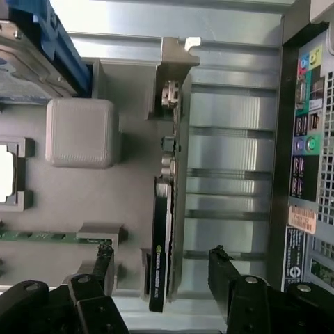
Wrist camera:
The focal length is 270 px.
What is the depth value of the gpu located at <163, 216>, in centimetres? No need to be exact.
18 cm
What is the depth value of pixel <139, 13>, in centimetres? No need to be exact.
25 cm
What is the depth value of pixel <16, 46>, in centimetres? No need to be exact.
11 cm
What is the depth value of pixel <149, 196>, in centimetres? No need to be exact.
25 cm
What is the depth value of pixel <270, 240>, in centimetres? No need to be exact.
26 cm
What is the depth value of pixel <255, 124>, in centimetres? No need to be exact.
27 cm
